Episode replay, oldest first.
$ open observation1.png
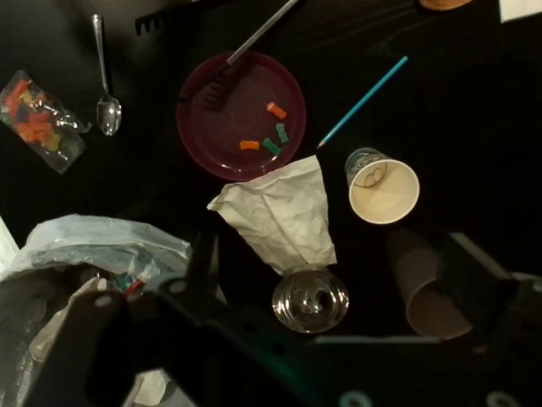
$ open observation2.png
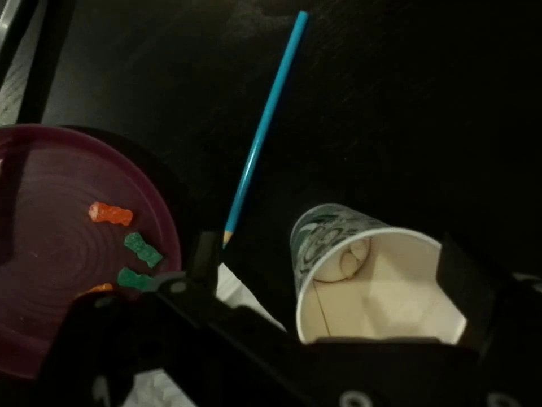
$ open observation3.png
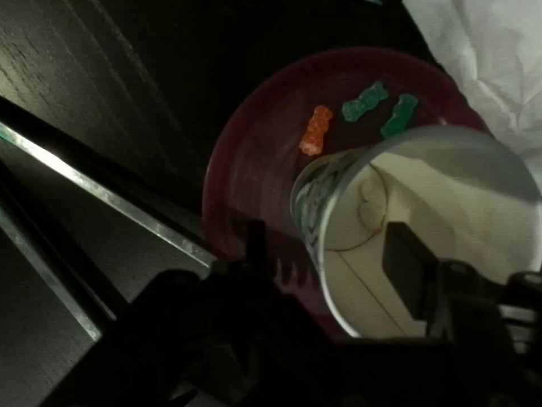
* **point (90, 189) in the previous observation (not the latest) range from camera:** 28.9 cm
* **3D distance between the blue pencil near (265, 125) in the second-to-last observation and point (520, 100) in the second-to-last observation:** 18.8 cm
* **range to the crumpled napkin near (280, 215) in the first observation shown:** 66.2 cm
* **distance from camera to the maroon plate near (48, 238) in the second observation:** 29.3 cm
